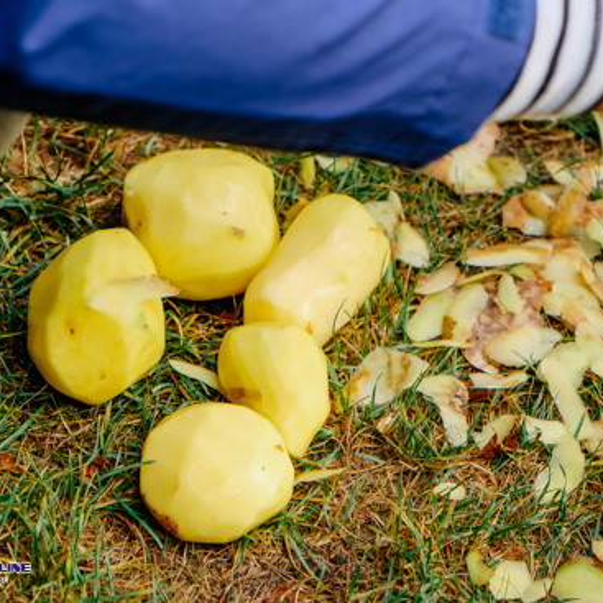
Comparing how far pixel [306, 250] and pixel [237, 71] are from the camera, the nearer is pixel [237, 71].
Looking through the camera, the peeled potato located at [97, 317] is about 65.9cm away.
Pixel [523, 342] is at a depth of 74.5cm.
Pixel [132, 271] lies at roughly 67.6cm from the camera.
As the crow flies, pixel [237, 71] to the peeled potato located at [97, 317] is 18.0cm.
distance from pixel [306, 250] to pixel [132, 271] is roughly 9.0cm
